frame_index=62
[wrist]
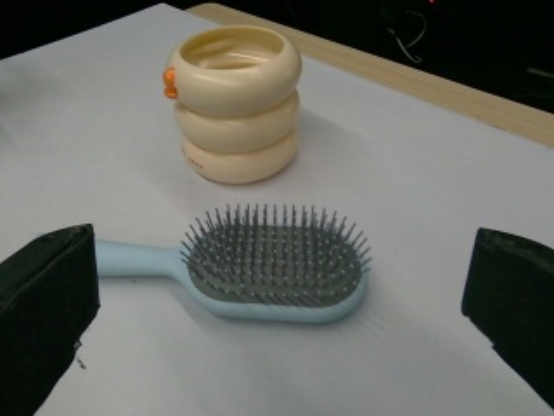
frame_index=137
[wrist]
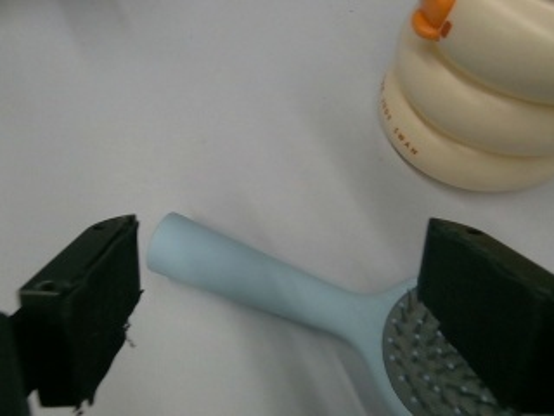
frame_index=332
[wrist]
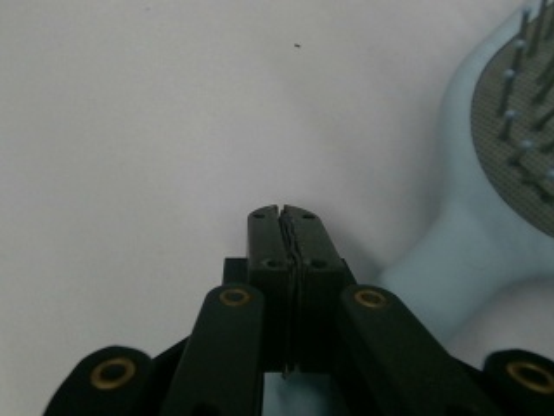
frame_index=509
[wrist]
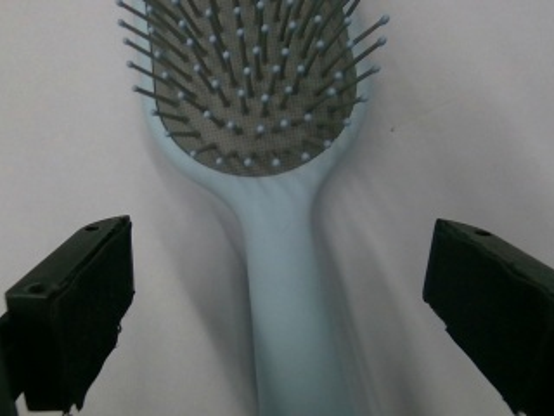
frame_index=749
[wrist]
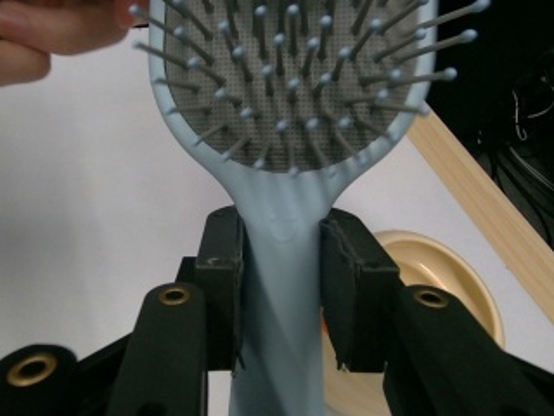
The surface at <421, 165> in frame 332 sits 12 centimetres from the camera.
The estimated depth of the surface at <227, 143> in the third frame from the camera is 13 centimetres.
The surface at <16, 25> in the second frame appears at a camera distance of 27 centimetres.
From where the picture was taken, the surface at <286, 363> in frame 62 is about 22 centimetres away.
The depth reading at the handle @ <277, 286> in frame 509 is 11 centimetres.
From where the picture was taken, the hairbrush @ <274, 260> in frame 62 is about 23 centimetres away.
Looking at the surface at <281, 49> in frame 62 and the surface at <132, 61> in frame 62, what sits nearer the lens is the surface at <281, 49> in frame 62.
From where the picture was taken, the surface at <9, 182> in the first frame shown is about 32 centimetres away.
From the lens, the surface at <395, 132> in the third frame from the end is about 12 centimetres away.
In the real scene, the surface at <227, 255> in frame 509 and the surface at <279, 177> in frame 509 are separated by 3 centimetres, point to point.
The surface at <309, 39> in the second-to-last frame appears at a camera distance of 9 centimetres.
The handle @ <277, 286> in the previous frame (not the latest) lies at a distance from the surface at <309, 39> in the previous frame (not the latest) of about 7 centimetres.
